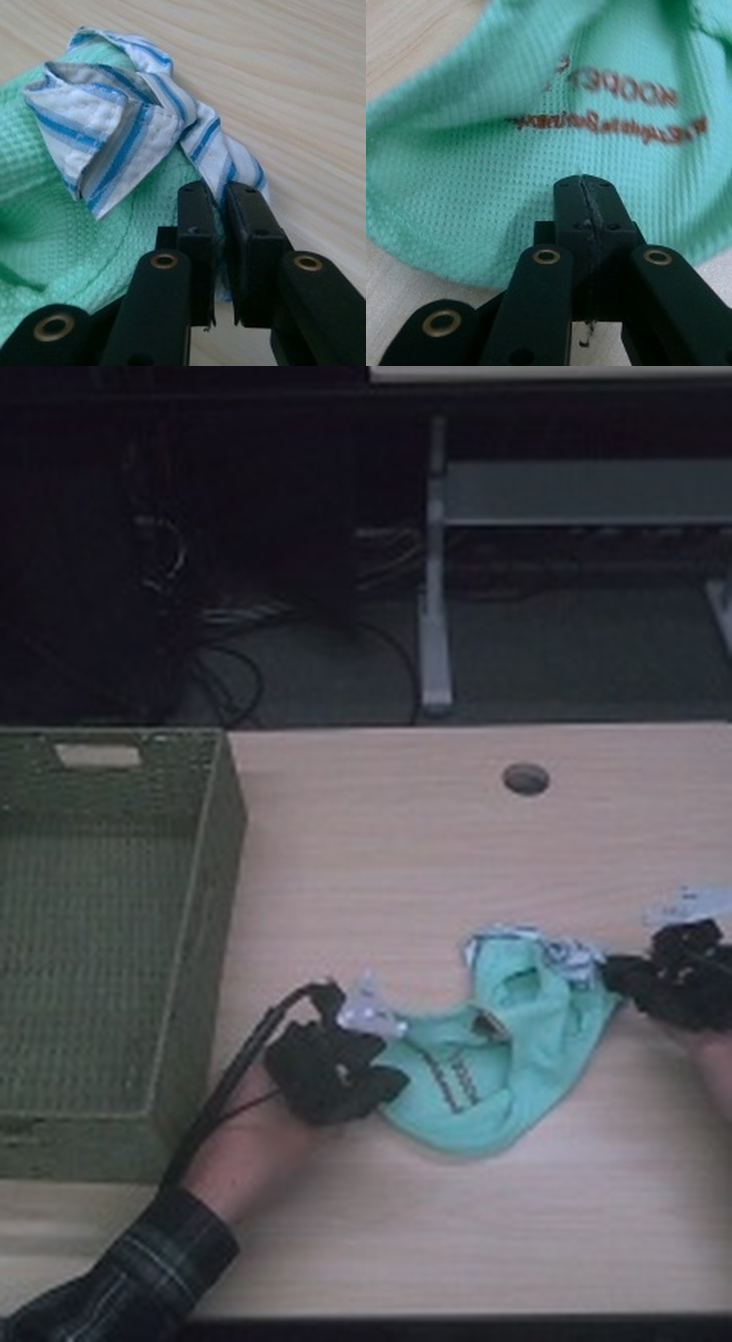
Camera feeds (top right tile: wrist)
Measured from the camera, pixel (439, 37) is 14 centimeters away.
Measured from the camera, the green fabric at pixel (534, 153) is 10 centimeters away.
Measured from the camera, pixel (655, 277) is 6 centimeters away.
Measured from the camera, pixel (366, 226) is 11 centimeters away.
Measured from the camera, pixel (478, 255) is 9 centimeters away.
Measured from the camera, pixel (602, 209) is 8 centimeters away.
